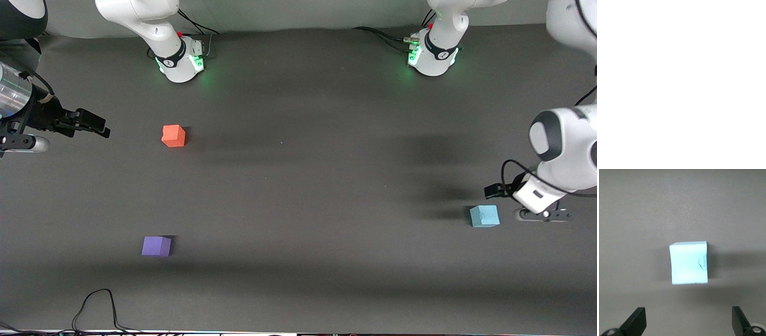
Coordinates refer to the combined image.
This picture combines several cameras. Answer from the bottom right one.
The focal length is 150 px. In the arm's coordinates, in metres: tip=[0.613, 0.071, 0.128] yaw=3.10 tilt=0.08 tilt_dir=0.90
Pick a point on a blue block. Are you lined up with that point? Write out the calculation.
Blue block: at (689, 262)
Going straight down, the gripper lands at: (696, 282)
Error right in the picture ≈ -0.007 m
Error up in the picture ≈ 0.048 m
Picture right, in the arm's axes = (cos(yaw), sin(yaw)) = (cos(3.10), sin(3.10)) = (-0.999, 0.042)
Picture up, in the arm's axes = (-sin(yaw), cos(yaw)) = (-0.042, -0.999)
Move = error right · picture right + error up · picture up = -0.007 · (-0.999, 0.042) + 0.048 · (-0.042, -0.999) = (0.005, -0.048) m
Target = tip + move = (0.613, 0.071) + (0.005, -0.048) = (0.618, 0.023) m
Length of the move = √(0.005² + (-0.048)²) = 0.048 m
Lined up (within 0.02 m)? 0.048 ≥ 0.02, so no
